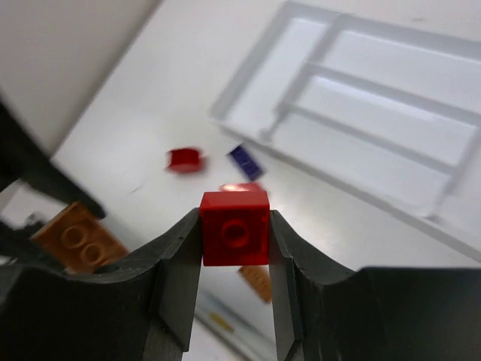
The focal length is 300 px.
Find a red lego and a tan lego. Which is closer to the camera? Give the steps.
Red lego: at (234, 217), depth: about 13.5 cm
Tan lego: at (74, 237), depth: about 17.8 cm
Comparison: 13.5 < 17.8
Closer: red lego
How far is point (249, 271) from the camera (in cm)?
42.6
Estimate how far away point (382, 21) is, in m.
0.468
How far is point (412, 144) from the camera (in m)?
0.414
